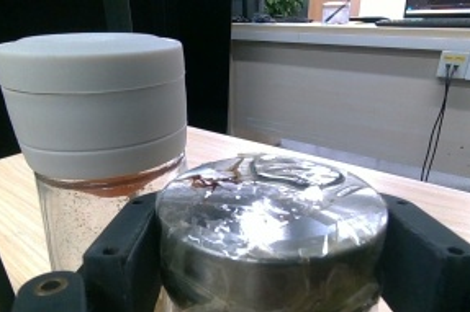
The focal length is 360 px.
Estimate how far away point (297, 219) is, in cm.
7.9
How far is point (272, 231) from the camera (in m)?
0.07
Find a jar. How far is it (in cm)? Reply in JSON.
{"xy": [272, 221], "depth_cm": 7.8}
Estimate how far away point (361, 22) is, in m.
1.52
